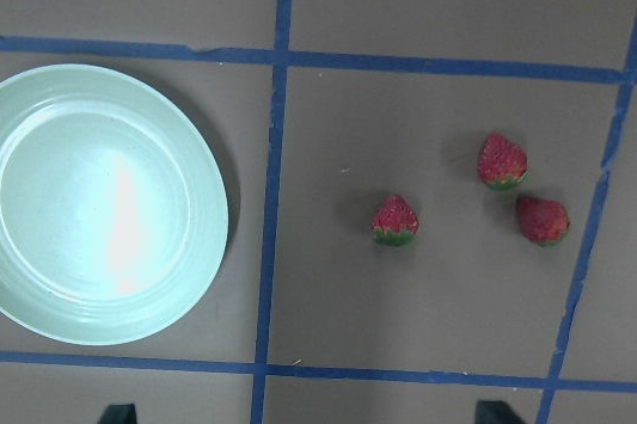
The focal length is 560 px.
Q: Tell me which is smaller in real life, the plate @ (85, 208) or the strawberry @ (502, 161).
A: the strawberry
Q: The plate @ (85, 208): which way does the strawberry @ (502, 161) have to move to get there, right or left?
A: left
